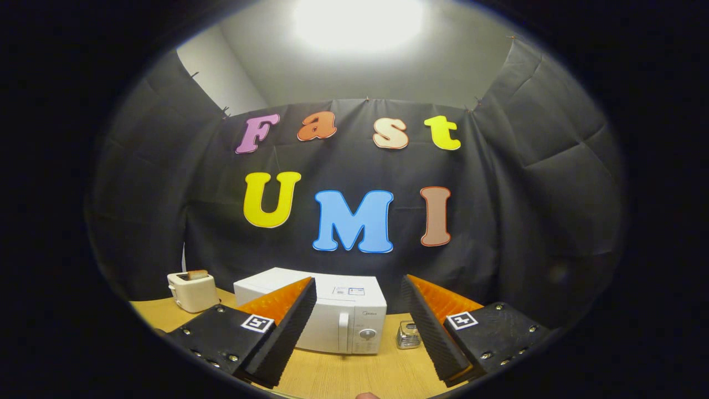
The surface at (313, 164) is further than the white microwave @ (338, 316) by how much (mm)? roughly 495 millimetres
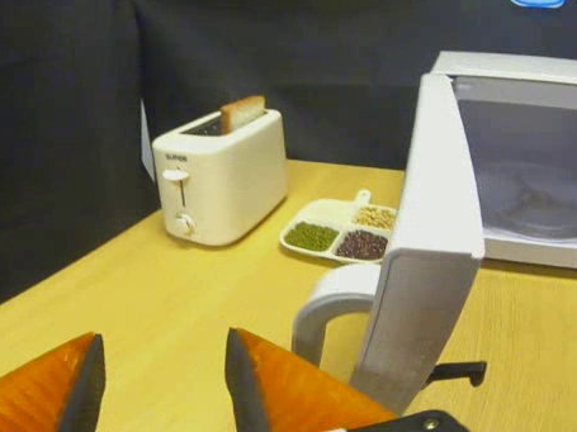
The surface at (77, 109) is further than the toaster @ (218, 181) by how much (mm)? roughly 244 millimetres
